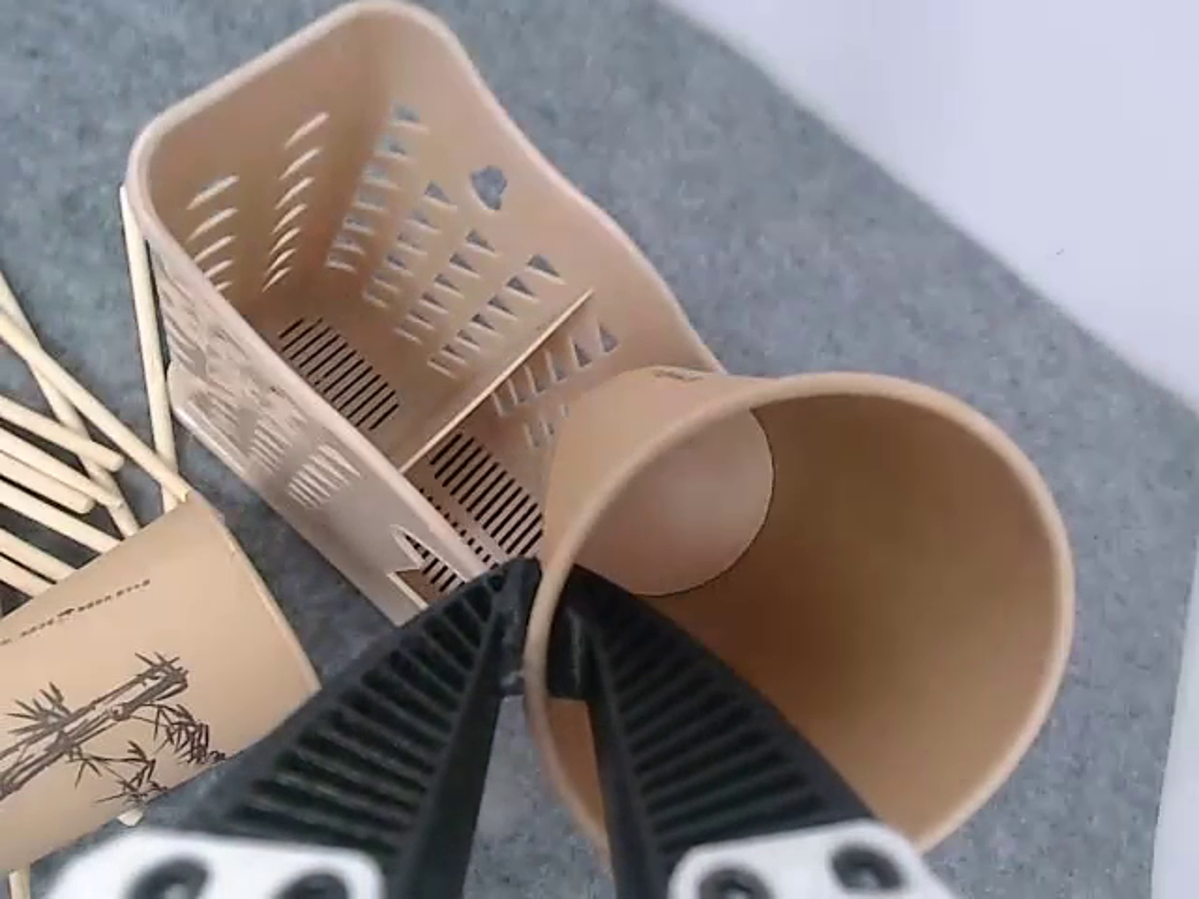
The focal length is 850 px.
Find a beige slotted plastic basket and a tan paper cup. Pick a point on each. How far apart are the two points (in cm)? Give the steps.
Beige slotted plastic basket: at (394, 294), depth: about 29.5 cm
Tan paper cup: at (156, 663), depth: about 21.2 cm
Gap across the image: about 11.3 cm
Depth gap = 29.5 - 21.2 = 8.3 cm
Distance = sqrt(gap across the image^2 + depth gap^2) = sqrt(11.3^2 + 8.3^2) = 14.0 cm
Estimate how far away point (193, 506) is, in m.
0.230
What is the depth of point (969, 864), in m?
0.396
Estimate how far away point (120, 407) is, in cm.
28.4
